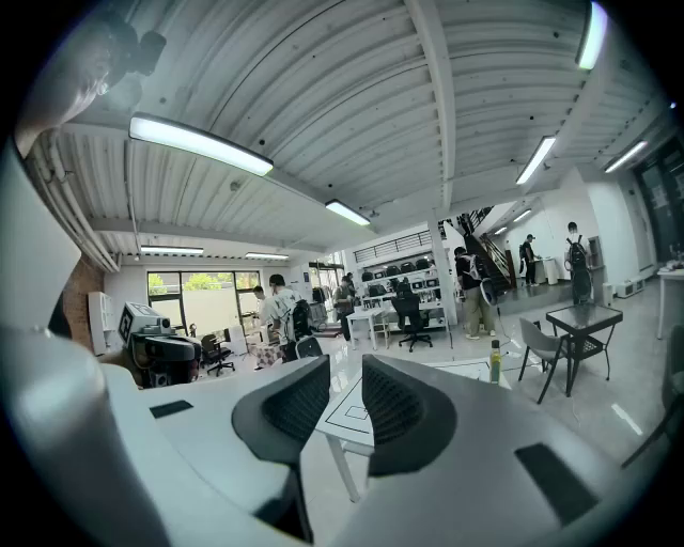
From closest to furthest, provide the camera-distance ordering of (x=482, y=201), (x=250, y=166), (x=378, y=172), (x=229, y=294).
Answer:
(x=250, y=166) → (x=378, y=172) → (x=482, y=201) → (x=229, y=294)

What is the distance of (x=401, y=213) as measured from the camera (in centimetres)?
389.1

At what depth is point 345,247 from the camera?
5154 millimetres

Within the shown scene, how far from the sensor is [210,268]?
4.351 meters

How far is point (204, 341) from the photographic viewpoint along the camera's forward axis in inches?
122.13

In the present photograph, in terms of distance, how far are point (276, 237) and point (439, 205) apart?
4.405 metres

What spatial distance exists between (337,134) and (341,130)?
2.41 inches

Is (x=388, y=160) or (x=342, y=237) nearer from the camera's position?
(x=388, y=160)

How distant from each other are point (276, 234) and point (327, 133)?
2905 millimetres

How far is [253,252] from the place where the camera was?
12.449 ft

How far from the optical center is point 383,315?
137.40 inches

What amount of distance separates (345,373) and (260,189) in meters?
3.356

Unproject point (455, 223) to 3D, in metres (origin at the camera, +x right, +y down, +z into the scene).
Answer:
(8.216, -3.878, 10.172)

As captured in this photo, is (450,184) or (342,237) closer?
(450,184)

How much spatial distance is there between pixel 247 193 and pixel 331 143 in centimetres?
149.8

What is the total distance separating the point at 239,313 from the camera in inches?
191.77

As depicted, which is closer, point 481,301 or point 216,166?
point 216,166

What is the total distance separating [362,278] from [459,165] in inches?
134.99

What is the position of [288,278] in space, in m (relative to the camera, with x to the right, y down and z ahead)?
(-2.067, 0.063, 5.834)

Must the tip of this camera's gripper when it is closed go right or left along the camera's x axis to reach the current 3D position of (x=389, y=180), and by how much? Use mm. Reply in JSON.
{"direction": "right", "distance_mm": 796}

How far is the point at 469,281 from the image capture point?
250.5cm

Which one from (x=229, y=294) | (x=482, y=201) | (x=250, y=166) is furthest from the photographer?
(x=229, y=294)

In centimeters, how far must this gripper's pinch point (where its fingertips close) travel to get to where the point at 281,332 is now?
212.1

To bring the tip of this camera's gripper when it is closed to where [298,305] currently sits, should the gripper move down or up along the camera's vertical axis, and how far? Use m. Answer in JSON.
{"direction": "down", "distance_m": 0.311}

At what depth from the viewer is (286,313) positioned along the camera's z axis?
1957 millimetres

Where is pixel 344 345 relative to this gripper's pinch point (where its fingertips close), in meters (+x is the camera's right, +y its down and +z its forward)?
(0.034, 1.763, 3.957)

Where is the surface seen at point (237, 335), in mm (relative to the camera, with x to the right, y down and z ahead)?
(-3233, 1816, 4275)
